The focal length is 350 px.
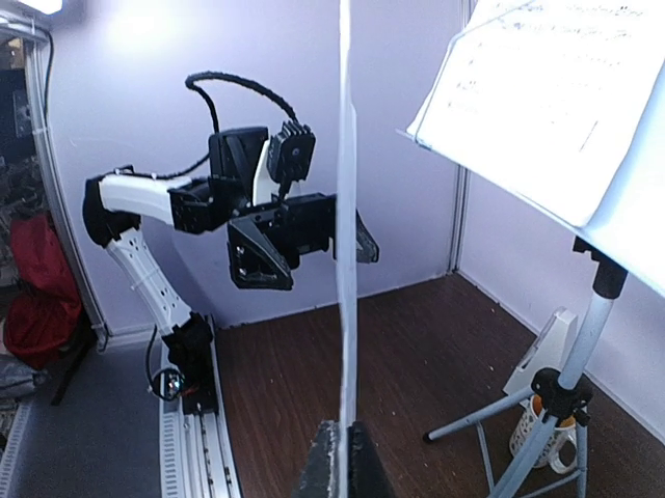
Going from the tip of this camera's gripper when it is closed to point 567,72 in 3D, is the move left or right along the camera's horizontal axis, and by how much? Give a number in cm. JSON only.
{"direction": "right", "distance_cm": 15.5}

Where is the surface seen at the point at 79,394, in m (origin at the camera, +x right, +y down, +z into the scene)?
(-0.557, 0.320, 0.571)

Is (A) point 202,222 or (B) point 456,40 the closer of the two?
(B) point 456,40

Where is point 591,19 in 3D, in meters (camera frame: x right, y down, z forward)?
(0.180, -0.161, 0.167)

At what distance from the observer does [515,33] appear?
0.230 m

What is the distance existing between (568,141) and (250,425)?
24.16 inches

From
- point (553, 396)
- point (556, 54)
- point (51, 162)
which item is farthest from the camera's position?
point (51, 162)

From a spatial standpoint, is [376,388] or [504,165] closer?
[504,165]

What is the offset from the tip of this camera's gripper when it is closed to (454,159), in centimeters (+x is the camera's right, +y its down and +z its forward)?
(9.3, -12.6, 17.8)

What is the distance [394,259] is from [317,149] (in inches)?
14.66

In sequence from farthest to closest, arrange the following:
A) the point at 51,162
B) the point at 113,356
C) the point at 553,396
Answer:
the point at 113,356
the point at 51,162
the point at 553,396

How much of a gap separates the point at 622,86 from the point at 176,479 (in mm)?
703

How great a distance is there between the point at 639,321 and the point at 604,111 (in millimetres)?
580

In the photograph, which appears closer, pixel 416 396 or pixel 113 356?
pixel 416 396

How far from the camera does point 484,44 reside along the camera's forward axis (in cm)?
26.0

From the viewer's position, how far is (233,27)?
0.592m

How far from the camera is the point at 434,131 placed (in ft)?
0.976

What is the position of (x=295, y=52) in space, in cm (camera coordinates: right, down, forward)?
(-8.8, -40.8, 66.0)

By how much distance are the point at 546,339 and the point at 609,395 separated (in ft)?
0.845

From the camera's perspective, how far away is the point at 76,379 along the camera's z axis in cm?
60.9

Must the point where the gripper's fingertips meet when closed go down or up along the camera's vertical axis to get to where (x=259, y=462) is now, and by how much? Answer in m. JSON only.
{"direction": "down", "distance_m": 0.296}

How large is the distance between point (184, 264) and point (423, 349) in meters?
0.575

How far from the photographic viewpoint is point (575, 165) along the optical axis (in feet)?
0.558

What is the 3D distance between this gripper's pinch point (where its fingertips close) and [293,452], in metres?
0.511

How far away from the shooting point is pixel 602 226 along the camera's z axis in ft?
0.528

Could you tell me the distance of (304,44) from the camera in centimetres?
65.9

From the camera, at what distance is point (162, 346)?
741mm
